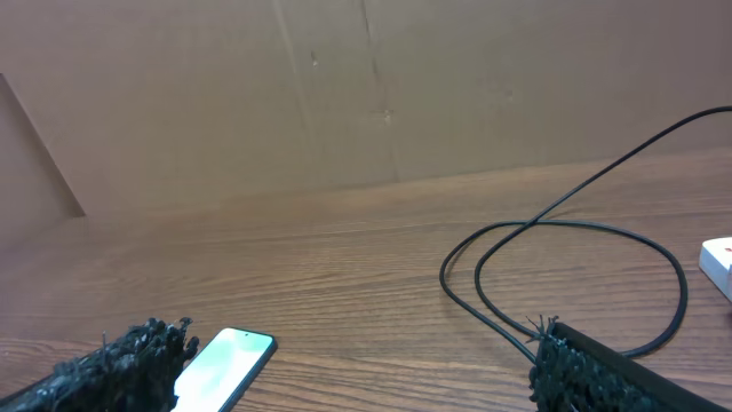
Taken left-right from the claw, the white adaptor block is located 11.2 in to the right.
